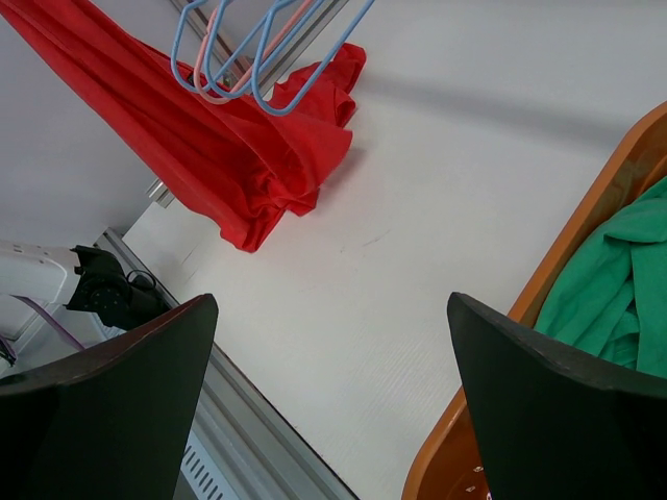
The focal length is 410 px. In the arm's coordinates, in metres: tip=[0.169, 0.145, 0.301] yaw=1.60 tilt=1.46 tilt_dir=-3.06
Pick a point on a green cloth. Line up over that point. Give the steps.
Green cloth: at (606, 306)
Going straight down, the gripper lands at: (471, 427)
Error right in the picture ≈ 0.113 m
Error up in the picture ≈ 0.042 m
Picture right, in the arm's axes = (cos(yaw), sin(yaw)) = (cos(1.60), sin(1.60)) = (-0.029, 1.000)
Picture up, in the arm's axes = (-sin(yaw), cos(yaw)) = (-1.000, -0.029)
Move = error right × picture right + error up × picture up = 0.113 × (-0.029, 1.000) + 0.042 × (-1.000, -0.029) = (-0.045, 0.112) m
New position = tip + move = (0.169, 0.145) + (-0.045, 0.112) = (0.124, 0.257) m
Distance to move = √((-0.045)² + 0.112²) = 0.121 m
Lined up before the move (within 0.02 m)? 0.121 ≥ 0.02, so no
